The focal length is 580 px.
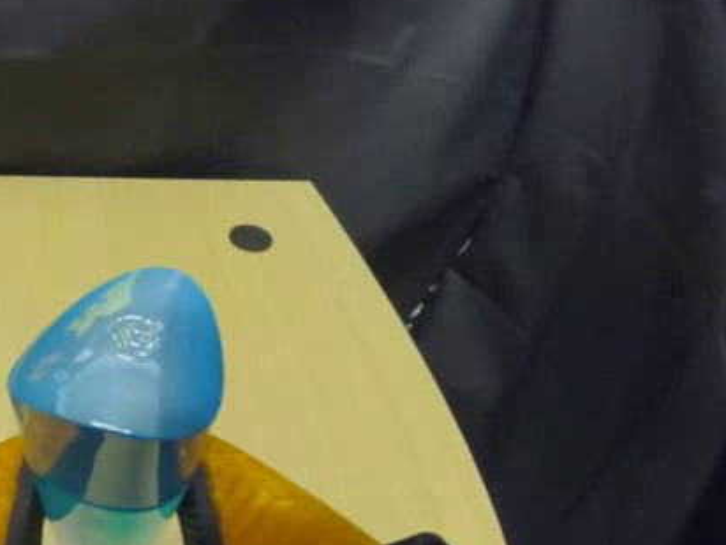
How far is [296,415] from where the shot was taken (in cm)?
51.6

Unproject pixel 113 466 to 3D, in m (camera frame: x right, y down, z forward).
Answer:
(-0.039, 0.038, 0.088)

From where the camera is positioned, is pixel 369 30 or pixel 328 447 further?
pixel 369 30

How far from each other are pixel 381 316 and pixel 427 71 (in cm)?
43.2

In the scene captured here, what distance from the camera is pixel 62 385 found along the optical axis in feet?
0.270

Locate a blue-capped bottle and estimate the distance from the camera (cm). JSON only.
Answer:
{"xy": [117, 399], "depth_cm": 8.4}

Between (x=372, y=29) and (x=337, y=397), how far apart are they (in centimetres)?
55.7

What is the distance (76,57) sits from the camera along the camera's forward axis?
61.5cm

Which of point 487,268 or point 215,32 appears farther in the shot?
point 487,268

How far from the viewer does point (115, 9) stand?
59.5cm

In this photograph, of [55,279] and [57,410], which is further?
[55,279]

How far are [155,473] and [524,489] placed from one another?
3.937 ft

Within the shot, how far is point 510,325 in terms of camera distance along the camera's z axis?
113.1cm

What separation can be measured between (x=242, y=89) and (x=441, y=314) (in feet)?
2.355

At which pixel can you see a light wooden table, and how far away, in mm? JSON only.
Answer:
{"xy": [108, 240], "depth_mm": 633}

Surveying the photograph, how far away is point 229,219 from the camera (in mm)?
741

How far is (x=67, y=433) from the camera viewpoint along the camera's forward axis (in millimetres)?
82

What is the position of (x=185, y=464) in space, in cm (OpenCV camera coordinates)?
(-2.9, 4.0, 9.7)

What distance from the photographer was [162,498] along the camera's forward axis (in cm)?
10.3
